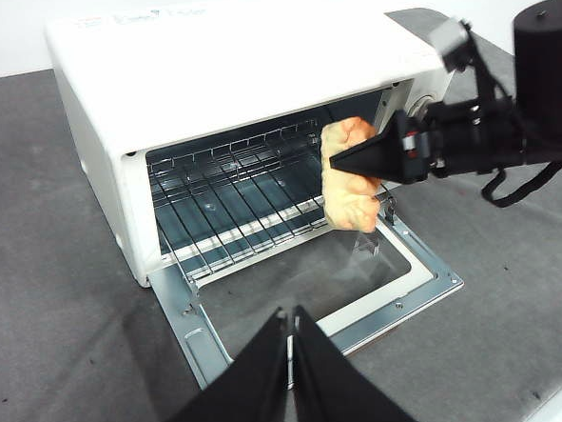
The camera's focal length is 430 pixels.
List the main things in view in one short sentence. A white toaster oven with a wire rack, a bread-like item, a black robot gripper and a dark grey surface are in view.
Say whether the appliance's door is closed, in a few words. No, it is open.
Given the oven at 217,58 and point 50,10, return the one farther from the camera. Point 50,10, by depth.
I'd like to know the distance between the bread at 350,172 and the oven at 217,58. Just about 161 millimeters.
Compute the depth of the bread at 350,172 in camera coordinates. 403 millimeters, roughly.
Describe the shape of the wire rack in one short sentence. The rack is flat and roughly rectangular, with thin parallel bars.
